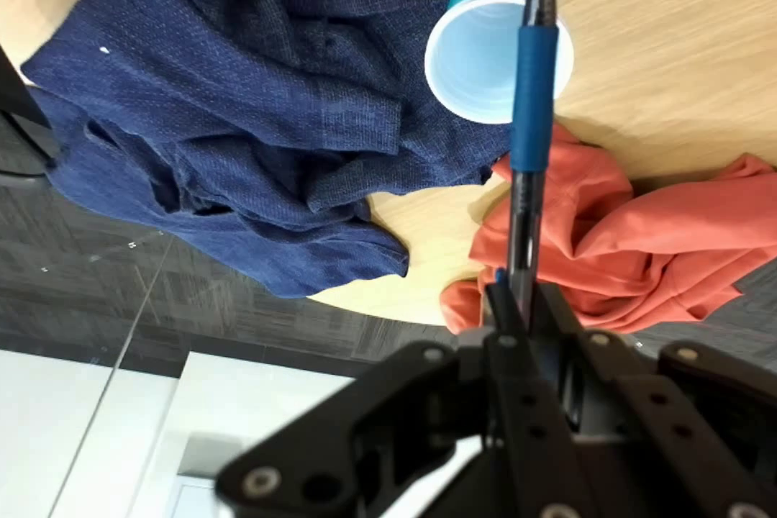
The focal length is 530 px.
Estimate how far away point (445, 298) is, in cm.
84.1
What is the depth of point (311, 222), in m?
0.608
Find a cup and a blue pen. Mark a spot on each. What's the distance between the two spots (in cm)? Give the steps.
Cup: pixel (470, 56), depth ~ 36.8 cm
Blue pen: pixel (537, 47), depth ~ 14.2 cm
Offset across the image ~ 8.5 cm
Depth offset = 36.8 - 14.2 = 22.6 cm
Straight-line distance = sqrt(offset across the image**2 + depth offset**2) = sqrt(8.5**2 + 22.6**2) = 24.1 cm
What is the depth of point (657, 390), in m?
0.101
